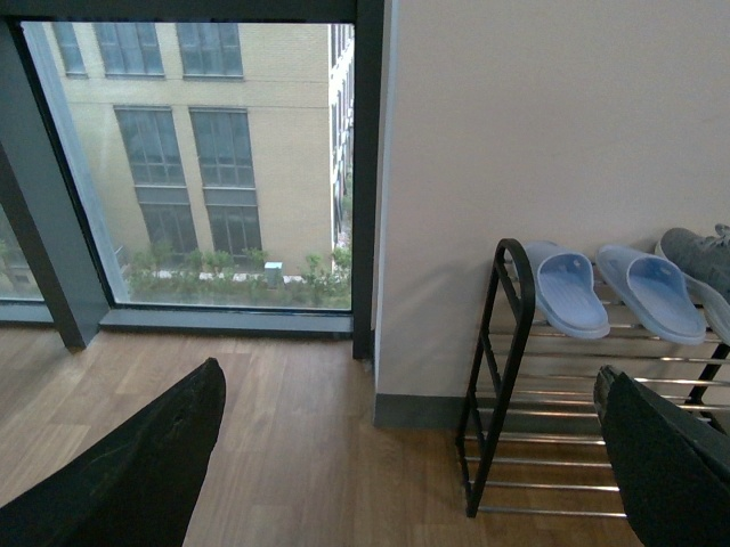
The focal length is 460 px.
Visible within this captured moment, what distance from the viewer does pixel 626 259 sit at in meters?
0.642

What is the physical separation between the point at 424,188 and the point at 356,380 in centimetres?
61.6

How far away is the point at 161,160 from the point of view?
1.119 meters

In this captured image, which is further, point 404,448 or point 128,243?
point 128,243

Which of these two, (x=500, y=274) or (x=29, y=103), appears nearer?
(x=500, y=274)

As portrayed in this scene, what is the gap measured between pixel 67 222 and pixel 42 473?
615mm

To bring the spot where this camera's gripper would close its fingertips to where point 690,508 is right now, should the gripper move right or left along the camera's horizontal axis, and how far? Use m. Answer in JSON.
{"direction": "right", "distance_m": 0.044}

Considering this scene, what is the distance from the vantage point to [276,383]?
3.826 feet

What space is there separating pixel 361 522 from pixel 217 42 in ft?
3.282

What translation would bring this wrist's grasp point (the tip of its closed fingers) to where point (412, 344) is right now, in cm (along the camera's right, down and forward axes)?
(8.5, 10.7, 78.9)

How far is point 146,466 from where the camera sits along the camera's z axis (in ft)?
0.230

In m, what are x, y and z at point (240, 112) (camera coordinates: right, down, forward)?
(-0.279, -0.375, 1.016)

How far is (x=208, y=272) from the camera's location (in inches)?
51.10

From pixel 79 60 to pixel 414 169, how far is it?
83.1cm

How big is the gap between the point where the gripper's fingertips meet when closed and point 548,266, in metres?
0.625

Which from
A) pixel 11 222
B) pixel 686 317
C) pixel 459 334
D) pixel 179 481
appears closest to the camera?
pixel 179 481

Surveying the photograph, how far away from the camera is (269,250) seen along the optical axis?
122.7 cm

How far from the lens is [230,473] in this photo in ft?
3.130

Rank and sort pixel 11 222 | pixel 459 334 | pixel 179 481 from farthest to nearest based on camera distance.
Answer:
pixel 11 222
pixel 459 334
pixel 179 481

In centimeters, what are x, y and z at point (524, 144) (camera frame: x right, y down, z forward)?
(23.7, -20.1, 67.2)

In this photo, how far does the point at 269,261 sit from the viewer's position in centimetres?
124.8

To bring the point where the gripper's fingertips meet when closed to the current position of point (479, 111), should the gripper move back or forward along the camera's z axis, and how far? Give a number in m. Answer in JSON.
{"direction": "forward", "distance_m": 0.556}

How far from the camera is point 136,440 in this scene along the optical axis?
7.2cm

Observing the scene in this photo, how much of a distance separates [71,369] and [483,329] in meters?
1.071

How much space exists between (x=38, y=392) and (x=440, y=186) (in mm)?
1107

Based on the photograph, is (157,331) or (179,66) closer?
(179,66)

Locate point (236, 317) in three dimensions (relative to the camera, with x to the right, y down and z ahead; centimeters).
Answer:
(-37.9, 11.3, 134.8)
